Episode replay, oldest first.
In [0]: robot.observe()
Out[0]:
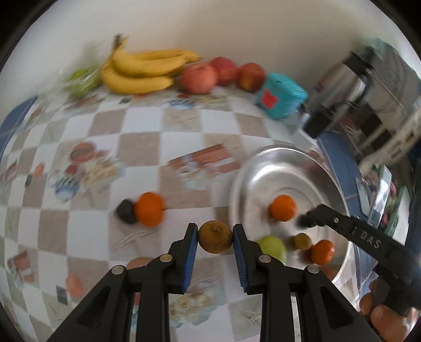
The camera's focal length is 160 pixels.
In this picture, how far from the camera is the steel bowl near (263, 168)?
~9.2 in

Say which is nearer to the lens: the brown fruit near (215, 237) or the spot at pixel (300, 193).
the brown fruit near (215, 237)

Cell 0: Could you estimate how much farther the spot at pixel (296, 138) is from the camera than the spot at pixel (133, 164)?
~3.7 in

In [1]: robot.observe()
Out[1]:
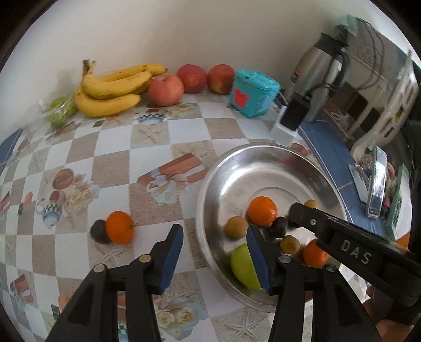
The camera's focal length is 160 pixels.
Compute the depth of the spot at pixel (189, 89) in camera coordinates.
~12.6 in

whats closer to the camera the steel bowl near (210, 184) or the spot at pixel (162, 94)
the steel bowl near (210, 184)

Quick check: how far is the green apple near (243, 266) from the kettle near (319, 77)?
~17.7 in

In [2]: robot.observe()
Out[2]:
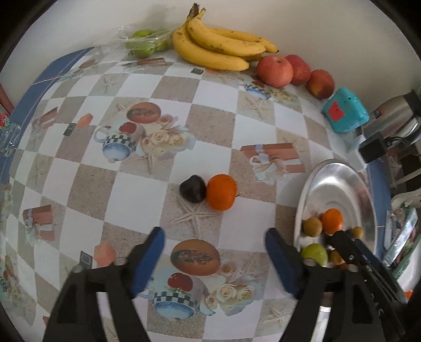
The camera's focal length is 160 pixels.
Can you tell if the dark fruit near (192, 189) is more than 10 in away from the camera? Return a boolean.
false

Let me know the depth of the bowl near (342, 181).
~8.5 in

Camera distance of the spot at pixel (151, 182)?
~6.8 in

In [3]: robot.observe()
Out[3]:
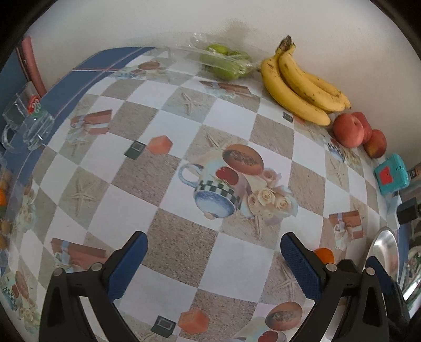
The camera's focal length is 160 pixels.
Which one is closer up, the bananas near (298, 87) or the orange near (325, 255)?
the orange

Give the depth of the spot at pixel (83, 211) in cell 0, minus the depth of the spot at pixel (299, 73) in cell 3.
-1.8 in

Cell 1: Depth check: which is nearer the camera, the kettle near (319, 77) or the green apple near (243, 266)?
the green apple

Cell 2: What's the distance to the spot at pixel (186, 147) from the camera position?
~7.5 in

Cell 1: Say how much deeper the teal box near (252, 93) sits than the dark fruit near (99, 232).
~4.9 in

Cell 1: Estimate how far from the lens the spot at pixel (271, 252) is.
~3.3 in

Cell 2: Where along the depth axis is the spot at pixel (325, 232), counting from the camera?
~7.6 in

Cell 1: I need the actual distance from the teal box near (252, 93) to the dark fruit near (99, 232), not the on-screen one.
~12.9 in

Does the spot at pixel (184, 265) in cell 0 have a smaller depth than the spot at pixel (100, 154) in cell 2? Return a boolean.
true

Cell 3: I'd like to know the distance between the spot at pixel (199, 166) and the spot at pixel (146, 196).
~2.6 in

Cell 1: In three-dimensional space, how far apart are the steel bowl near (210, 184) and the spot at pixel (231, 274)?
~4.0 in

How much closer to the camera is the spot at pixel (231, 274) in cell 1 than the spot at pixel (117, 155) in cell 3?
0.9 in

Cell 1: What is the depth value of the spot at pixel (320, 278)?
~2.4 in

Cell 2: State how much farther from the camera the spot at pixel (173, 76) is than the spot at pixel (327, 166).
~1.4 in

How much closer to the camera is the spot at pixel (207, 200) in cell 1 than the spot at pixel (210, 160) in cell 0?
2.0 in

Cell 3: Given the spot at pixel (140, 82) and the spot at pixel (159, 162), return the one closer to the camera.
the spot at pixel (159, 162)

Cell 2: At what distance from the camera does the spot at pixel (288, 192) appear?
~7.8 in

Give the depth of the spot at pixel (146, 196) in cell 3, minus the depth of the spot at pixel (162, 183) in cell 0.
-1.6 in

